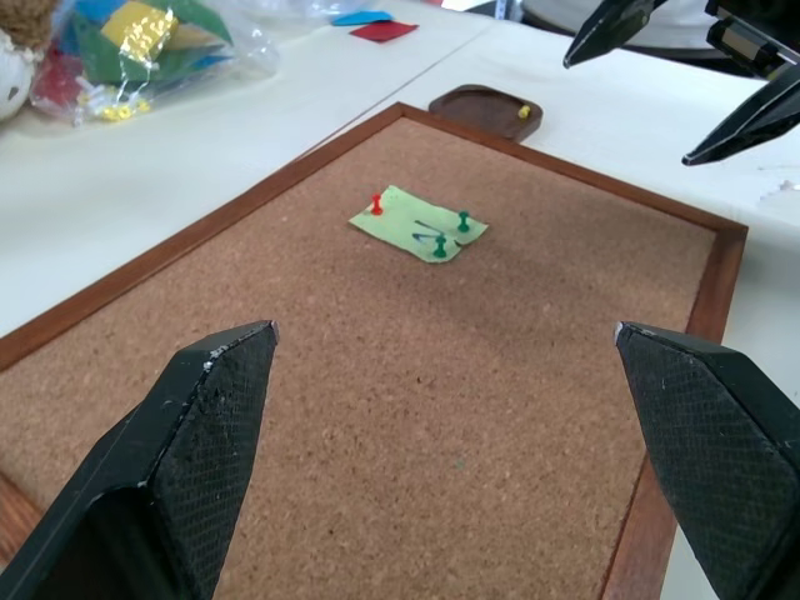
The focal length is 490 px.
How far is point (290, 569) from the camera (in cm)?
17.3
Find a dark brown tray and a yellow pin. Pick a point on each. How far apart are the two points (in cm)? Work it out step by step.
Dark brown tray: at (488, 109), depth: about 44.5 cm
Yellow pin: at (524, 113), depth: about 43.5 cm
Difference across the image: about 3.1 cm
Depth difference = 44.5 - 43.5 = 1.0 cm
Total distance = sqrt(difference across the image^2 + depth difference^2) = sqrt(3.1^2 + 1.0^2) = 3.3 cm
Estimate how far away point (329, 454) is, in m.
0.206
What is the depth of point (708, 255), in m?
0.313
